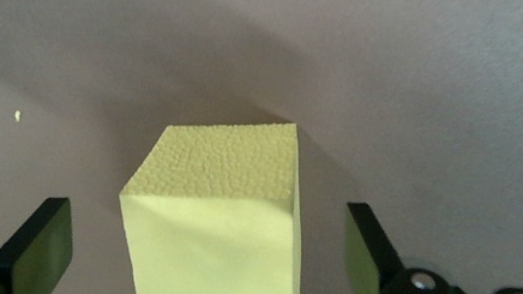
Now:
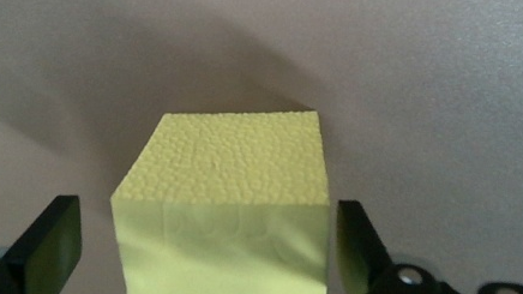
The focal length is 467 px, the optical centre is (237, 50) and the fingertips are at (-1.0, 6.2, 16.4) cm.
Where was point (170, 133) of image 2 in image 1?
[171, 142]
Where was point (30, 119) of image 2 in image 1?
[56, 129]
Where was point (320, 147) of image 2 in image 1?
[293, 153]
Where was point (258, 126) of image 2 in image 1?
[244, 136]
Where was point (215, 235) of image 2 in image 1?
[202, 226]
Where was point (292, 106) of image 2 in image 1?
[276, 119]
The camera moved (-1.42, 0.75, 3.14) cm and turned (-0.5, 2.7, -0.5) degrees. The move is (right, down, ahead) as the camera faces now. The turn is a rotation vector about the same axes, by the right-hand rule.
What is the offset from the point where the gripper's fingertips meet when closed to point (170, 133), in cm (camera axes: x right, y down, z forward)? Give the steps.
In image 1: (171, 142)
Lens distortion: small
Without the rotation = (171, 142) rotated by (0.5, -2.7, 0.5) degrees = (148, 138)
Parallax in x = 148 − 170 = -22 px
Pixels from centre = 148 − 237 = -89 px
Depth = (focal length × move right − pixels from centre × move ahead) ÷ parallax = (467 × (-1.42) − (-89) × 3.14) ÷ (-22) = (-663.14 − (-279.46)) ÷ (-22) = -383.68 ÷ (-22) = 17.4 cm
Right of the camera = (x − centre x) × depth ÷ focal length = (170 − 237) × 17.4 ÷ 467 = -2.5 cm
Down from the camera = (y − centre y) × depth ÷ focal length = (133 − 50) × 17.4 ÷ 467 = 3.1 cm
Offset = (right, down, depth) − fingertips = (-2.5, 3.1, 17.4) − (-1.0, 6.2, 16.4) = (-1.5, -3.1, 1.0) cm
Between the fingers? no
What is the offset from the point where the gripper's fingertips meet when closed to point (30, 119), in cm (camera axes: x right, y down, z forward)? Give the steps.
In image 1: (56, 129)
Lens distortion: small
Without the rotation = (56, 129) rotated by (0.5, -2.7, 0.5) degrees = (30, 125)
Parallax in y = 125 − 119 = 6 px, too small to triangulate
Depth ≈ 19.5 cm
Right of the camera = (x − centre x) × depth ÷ focal length = (30 − 237) × 19.5 ÷ 467 = -8.6 cm
Down from the camera = (y − centre y) × depth ÷ focal length = (119 − 50) × 19.5 ÷ 467 = 2.9 cm
Offset = (right, down, depth) − fingertips = (-8.6, 2.9, 19.5) − (-1.0, 6.2, 16.4) = (-7.6, -3.3, 3.1) cm
Between the fingers? no
